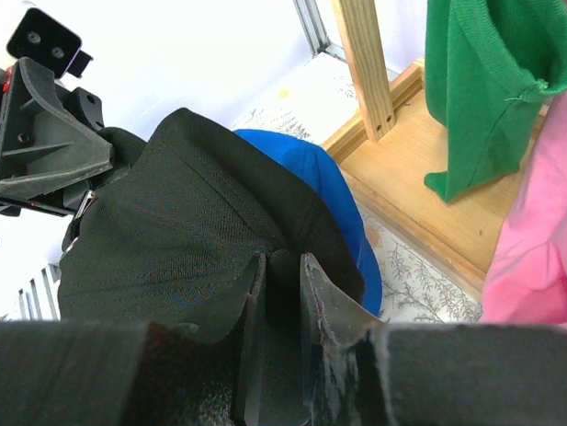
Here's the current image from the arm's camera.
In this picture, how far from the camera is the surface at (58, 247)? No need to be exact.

72 cm.

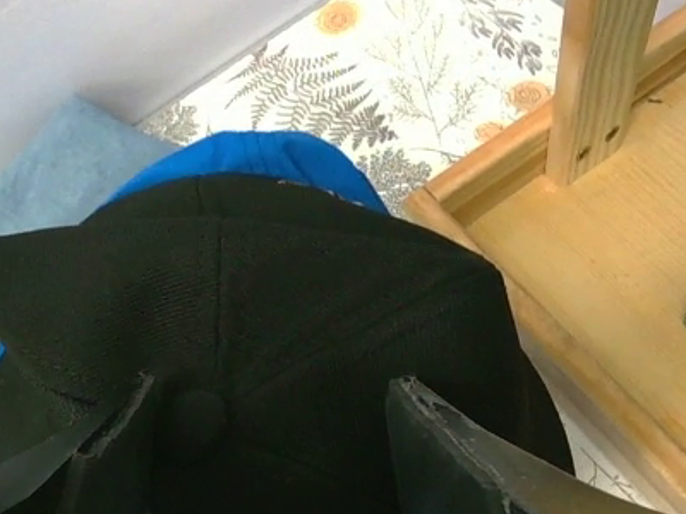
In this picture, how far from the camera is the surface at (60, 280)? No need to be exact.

16 cm.

